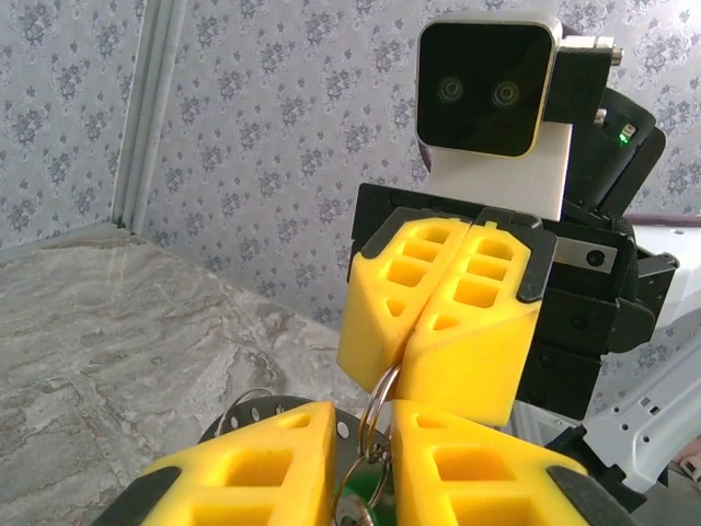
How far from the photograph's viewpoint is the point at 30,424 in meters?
0.385

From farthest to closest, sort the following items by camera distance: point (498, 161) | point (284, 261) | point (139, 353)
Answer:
point (284, 261), point (139, 353), point (498, 161)

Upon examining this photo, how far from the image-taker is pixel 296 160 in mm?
726

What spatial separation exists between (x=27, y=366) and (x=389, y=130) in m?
0.556

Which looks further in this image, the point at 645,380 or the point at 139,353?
the point at 139,353

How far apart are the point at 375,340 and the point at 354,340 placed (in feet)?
0.038

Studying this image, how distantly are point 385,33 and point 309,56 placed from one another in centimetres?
12.2

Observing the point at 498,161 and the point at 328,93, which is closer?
the point at 498,161

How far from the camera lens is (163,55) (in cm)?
70.7

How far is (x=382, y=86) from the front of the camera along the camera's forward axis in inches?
25.96

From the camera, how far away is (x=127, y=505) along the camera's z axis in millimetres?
56

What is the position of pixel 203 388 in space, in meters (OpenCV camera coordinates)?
(-0.178, 0.145, 0.499)

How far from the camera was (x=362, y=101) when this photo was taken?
673 mm

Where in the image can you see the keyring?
(379, 401)

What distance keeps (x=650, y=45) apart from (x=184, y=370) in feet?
2.352

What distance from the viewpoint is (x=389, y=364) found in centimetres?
9.4

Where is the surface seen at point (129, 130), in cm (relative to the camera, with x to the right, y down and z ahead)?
(-39.3, -23.1, 74.2)

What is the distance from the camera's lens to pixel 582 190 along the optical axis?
0.207m
